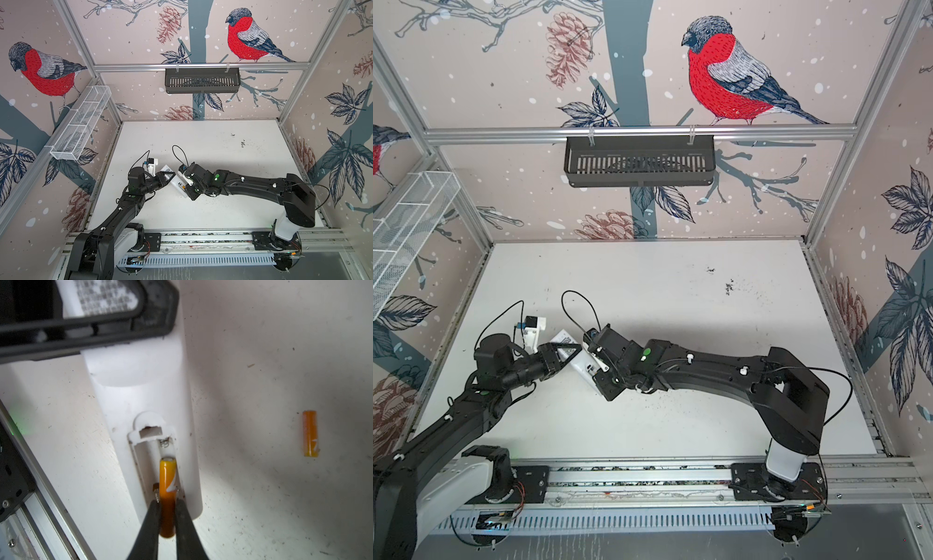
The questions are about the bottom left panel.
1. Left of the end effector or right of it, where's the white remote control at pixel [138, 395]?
The white remote control at pixel [138, 395]? left.
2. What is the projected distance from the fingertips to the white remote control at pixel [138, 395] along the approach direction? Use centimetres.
1 centimetre in the pointing direction.
